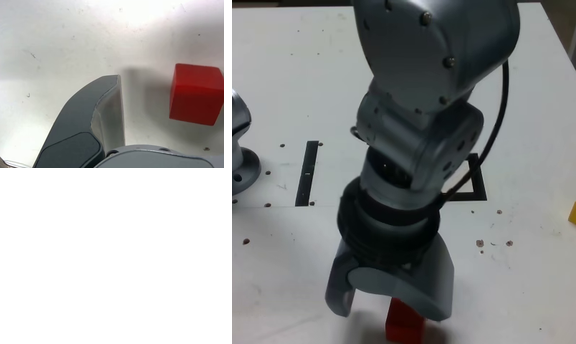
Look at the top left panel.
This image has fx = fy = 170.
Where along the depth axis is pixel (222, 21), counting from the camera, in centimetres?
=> Along the camera's viewing axis, pixel (222, 21) is 14.1cm out.
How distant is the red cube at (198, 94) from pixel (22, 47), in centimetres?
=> The real-world distance between pixel (22, 47) and the red cube at (198, 94) is approximately 20.6cm.
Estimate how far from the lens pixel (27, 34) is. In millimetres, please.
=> Pixel (27, 34) is at a depth of 207mm.
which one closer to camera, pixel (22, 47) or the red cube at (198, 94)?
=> Depth-wise, of pixel (22, 47) and the red cube at (198, 94), the nearer is the red cube at (198, 94).
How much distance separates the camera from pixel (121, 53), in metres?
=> Looking through the camera, pixel (121, 53) is about 0.184m away.
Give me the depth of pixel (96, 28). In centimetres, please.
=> The distance from the camera to pixel (96, 28) is 17.8cm.
